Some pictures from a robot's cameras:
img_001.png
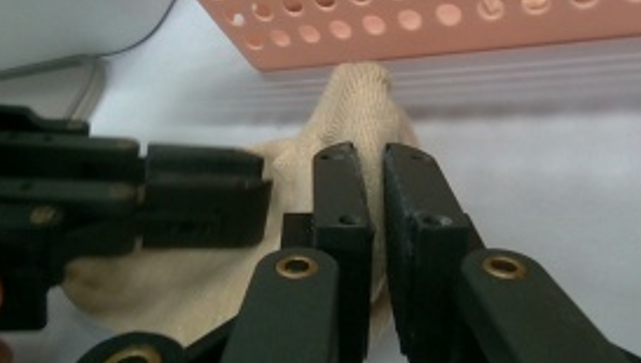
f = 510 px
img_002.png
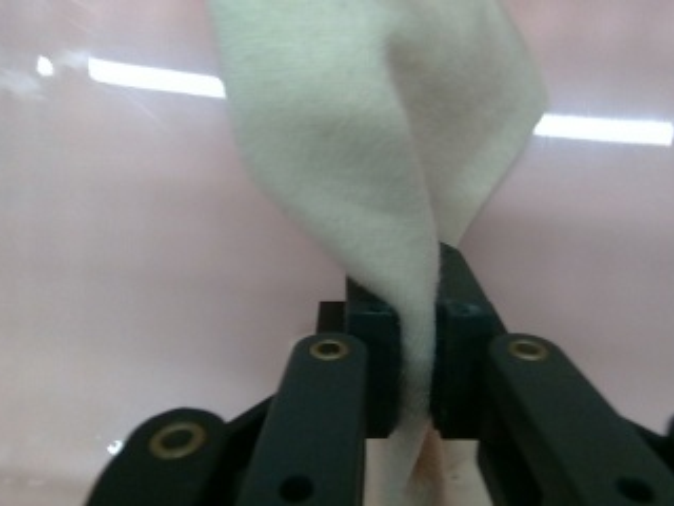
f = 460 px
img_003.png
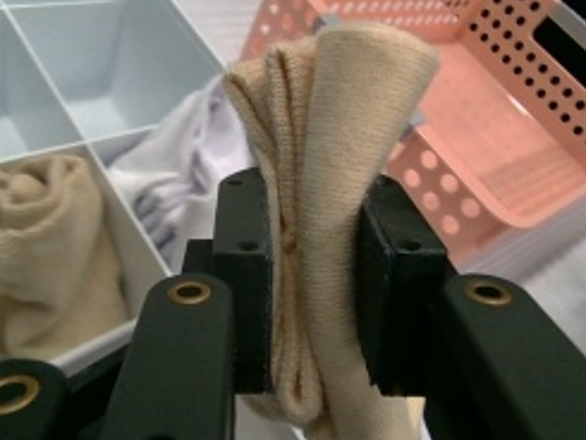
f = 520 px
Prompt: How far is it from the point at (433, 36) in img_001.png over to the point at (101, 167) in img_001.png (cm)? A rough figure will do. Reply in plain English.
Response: It comes to 13 cm.

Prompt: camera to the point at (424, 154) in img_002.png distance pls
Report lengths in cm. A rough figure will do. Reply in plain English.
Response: Approximately 9 cm.

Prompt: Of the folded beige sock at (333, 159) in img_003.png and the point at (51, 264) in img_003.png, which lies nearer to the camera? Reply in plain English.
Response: That would be the folded beige sock at (333, 159) in img_003.png.

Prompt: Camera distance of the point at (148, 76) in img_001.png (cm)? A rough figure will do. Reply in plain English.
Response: The depth is 30 cm.

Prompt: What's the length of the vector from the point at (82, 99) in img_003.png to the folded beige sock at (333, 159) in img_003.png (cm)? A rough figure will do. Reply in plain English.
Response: roughly 22 cm

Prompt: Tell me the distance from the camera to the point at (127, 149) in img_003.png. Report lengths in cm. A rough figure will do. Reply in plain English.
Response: 21 cm from the camera.

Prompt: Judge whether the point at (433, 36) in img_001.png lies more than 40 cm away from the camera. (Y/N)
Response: N.

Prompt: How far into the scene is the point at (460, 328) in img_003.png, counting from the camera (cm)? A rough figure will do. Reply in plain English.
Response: Roughly 7 cm from the viewpoint.

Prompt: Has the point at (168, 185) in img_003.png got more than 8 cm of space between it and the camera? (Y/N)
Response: Y.

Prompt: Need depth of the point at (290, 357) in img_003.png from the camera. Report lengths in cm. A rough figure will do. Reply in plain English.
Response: 10 cm, roughly.

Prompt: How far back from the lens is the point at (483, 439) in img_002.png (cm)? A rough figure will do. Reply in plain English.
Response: Approximately 8 cm.

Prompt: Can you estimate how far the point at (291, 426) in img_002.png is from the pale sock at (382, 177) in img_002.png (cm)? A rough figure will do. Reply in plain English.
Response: I'd say 5 cm.

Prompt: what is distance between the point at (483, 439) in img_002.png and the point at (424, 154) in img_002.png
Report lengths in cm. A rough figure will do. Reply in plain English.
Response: My estimate is 5 cm.

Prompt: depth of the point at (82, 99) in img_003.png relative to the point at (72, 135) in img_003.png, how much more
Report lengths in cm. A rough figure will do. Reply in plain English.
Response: I'd say 7 cm.

